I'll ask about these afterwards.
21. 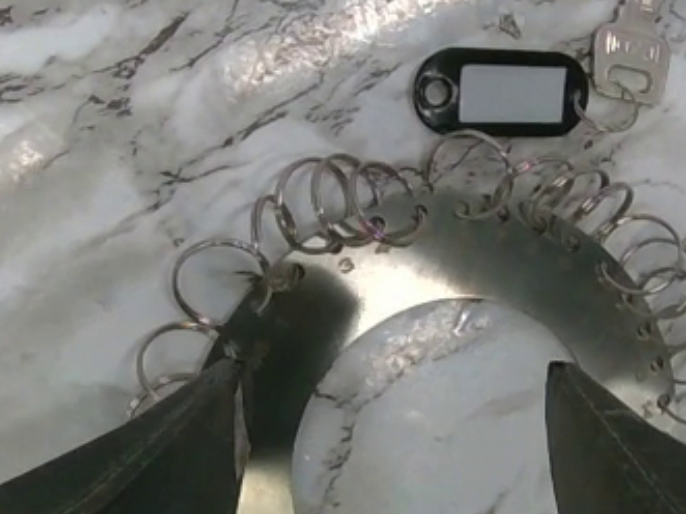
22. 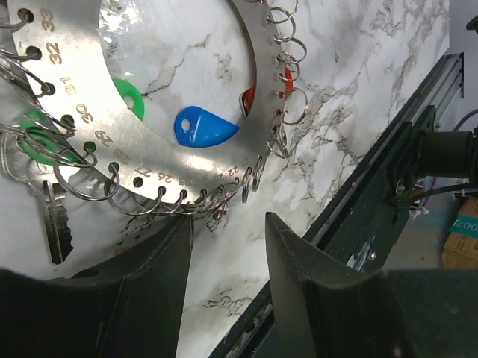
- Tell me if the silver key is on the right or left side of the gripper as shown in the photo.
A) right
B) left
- B
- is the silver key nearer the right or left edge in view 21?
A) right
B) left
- A
